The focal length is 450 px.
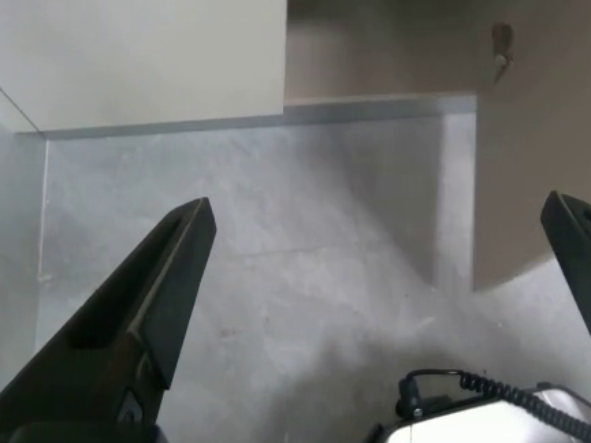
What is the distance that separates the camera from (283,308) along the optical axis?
76.2 centimetres

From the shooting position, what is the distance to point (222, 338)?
74.3 centimetres

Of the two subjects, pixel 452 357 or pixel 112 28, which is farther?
pixel 452 357

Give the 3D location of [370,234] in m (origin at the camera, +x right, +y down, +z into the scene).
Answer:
(0.138, 0.024, 0.803)

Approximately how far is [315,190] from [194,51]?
0.329 metres

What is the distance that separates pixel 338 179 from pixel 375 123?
0.137 metres

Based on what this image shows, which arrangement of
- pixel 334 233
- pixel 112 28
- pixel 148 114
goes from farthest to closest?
pixel 334 233
pixel 148 114
pixel 112 28

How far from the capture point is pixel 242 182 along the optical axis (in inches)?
31.90

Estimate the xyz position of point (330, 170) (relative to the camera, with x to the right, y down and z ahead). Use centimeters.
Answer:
(6.7, -9.5, 82.7)

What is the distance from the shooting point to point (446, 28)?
790 millimetres

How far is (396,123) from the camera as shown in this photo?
85.5 cm

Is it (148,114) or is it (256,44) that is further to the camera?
(148,114)

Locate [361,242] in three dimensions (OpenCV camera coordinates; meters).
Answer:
(0.122, 0.039, 0.799)

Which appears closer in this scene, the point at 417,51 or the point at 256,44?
the point at 256,44

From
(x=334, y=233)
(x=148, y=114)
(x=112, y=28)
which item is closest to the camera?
(x=112, y=28)

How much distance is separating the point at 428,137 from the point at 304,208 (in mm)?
288

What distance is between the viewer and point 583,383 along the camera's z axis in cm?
76.6

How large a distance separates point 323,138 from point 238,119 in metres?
0.158

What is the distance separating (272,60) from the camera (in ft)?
2.004

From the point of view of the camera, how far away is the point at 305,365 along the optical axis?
0.735m

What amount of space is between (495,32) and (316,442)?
72.3cm

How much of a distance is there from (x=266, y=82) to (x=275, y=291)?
342 mm

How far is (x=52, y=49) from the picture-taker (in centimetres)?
55.6
